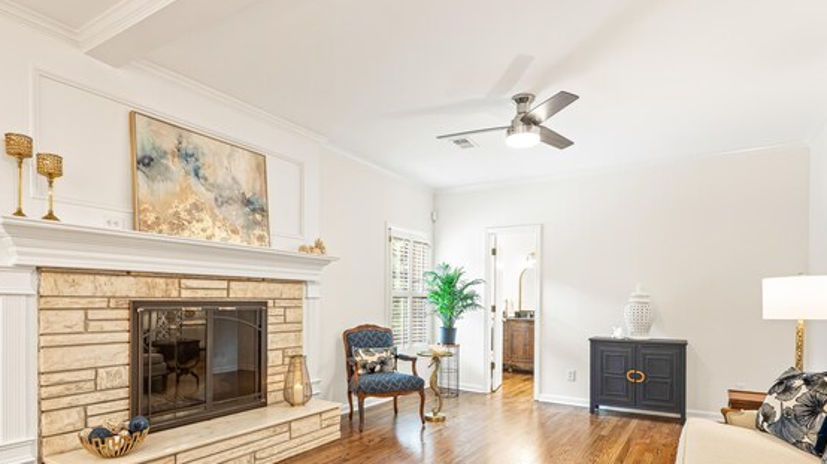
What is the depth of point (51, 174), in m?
2.736
